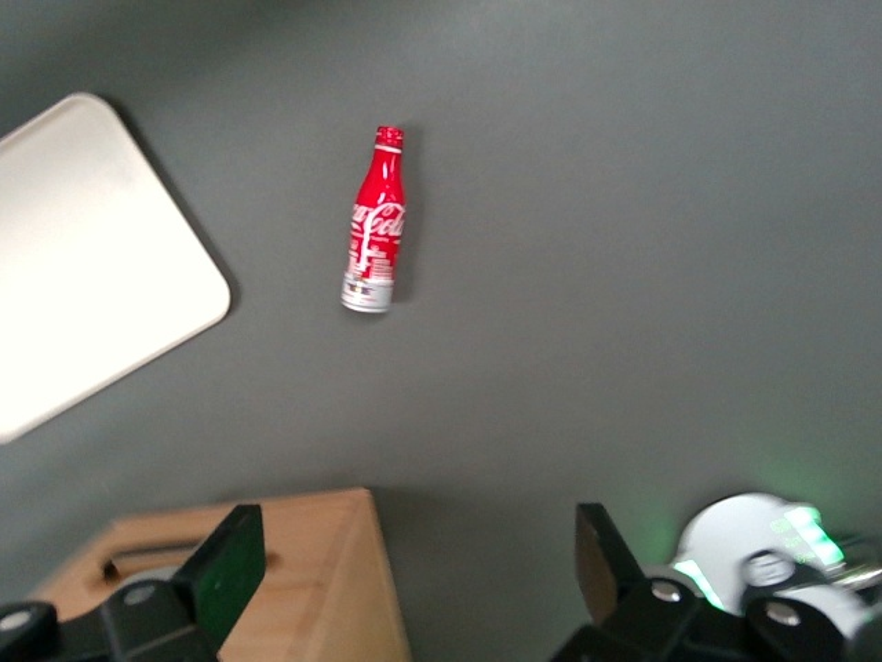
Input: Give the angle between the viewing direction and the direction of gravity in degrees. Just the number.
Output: 15
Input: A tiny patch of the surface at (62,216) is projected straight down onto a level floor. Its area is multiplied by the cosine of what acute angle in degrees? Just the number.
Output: 1
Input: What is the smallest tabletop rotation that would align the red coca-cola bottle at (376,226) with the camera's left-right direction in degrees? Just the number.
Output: 80
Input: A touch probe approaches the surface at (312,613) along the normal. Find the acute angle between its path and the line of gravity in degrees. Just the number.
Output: 86
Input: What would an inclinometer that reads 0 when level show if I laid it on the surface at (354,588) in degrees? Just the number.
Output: 88
